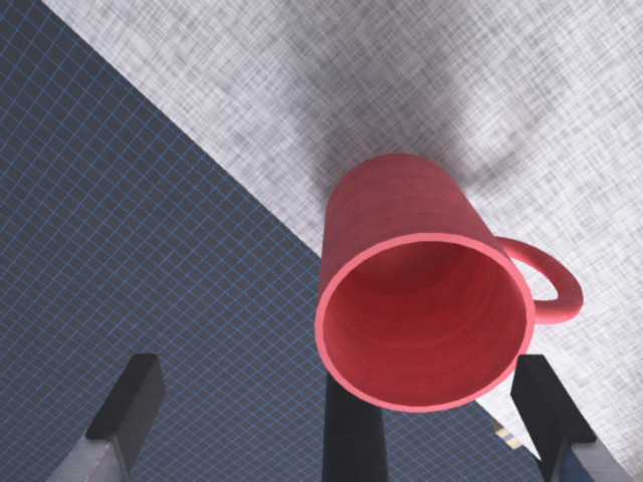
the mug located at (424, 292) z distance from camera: 10.2 inches
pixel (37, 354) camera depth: 60.6 inches
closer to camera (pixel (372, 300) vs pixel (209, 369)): Pixel (372, 300)
